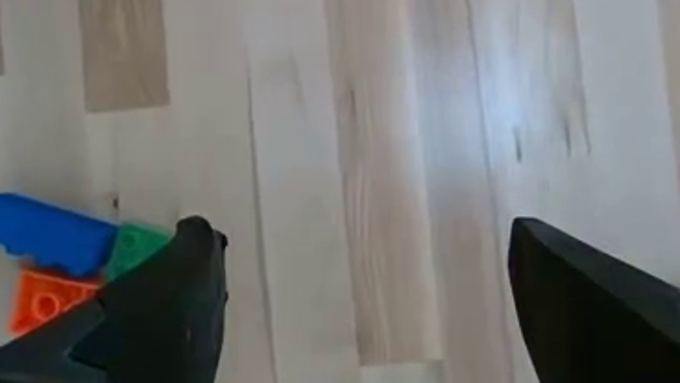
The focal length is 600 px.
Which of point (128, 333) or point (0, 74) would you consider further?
point (0, 74)

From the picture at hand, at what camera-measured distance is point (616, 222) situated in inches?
12.64

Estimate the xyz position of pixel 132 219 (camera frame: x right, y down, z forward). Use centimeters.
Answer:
(-11.1, 1.5, 31.7)

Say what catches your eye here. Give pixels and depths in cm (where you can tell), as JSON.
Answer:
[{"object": "green block", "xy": [137, 248]}, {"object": "orange block", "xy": [50, 300]}, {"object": "blue block", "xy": [41, 234], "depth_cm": 28.7}]

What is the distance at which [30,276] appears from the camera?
29.7cm

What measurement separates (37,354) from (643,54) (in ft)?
1.089

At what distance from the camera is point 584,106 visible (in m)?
0.319

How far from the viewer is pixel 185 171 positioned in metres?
0.317

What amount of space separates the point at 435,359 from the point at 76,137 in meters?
0.223

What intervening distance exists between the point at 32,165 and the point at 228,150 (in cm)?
10.7

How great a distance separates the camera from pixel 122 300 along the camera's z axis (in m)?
0.074

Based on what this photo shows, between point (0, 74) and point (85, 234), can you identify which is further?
point (0, 74)

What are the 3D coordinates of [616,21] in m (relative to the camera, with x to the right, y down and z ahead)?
(0.145, -0.090, 0.318)

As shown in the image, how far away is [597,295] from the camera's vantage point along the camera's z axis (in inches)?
3.14

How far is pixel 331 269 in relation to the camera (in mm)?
320

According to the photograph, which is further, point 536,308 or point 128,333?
point 536,308

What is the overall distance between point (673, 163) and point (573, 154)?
52 millimetres

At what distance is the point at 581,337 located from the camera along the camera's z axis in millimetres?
85
